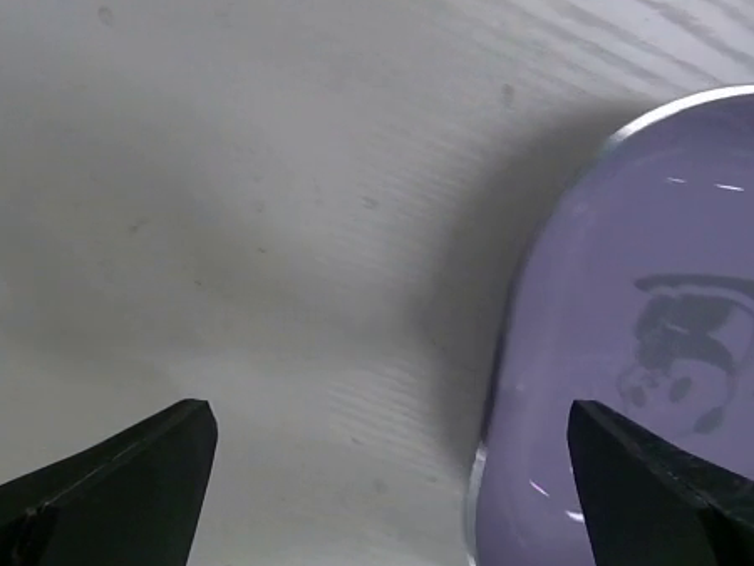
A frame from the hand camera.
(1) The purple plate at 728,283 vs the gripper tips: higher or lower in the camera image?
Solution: higher
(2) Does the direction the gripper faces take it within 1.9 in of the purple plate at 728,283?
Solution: no
